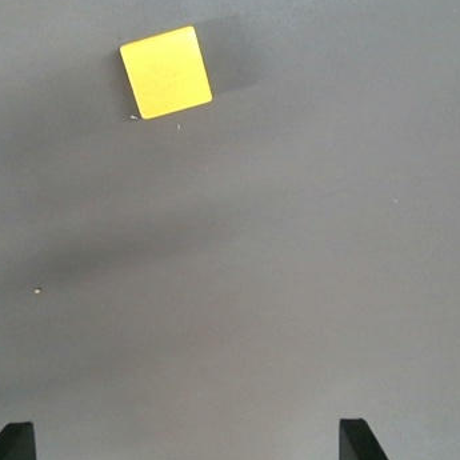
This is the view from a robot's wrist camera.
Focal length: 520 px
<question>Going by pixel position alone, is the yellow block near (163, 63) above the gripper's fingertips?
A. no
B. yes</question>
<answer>B</answer>
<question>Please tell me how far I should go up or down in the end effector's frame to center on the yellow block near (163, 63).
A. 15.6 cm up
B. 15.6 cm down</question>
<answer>A</answer>
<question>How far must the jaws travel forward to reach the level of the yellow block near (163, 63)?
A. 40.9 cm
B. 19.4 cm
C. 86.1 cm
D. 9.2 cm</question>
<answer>B</answer>
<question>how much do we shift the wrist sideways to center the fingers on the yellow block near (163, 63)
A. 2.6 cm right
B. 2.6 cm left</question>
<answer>B</answer>
